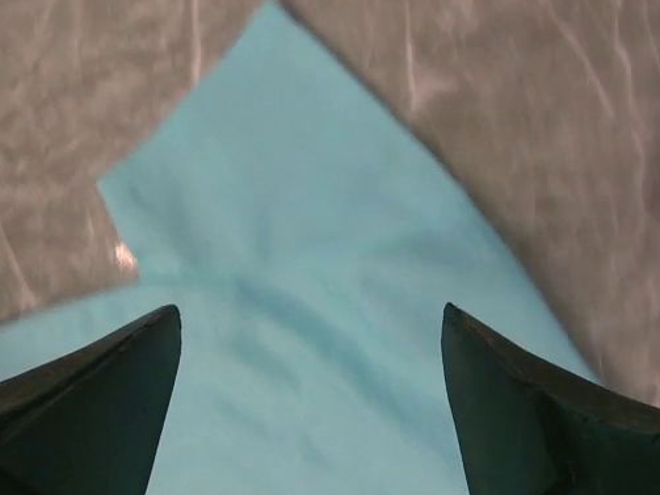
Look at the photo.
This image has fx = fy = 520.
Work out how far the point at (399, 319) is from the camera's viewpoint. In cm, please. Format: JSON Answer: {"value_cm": 27.3}
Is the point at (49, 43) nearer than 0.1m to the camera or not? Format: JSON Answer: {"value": false}
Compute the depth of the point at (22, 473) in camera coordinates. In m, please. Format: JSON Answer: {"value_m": 0.072}
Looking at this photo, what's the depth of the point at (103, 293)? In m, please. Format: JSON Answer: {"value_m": 0.313}
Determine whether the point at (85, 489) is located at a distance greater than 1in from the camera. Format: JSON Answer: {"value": true}
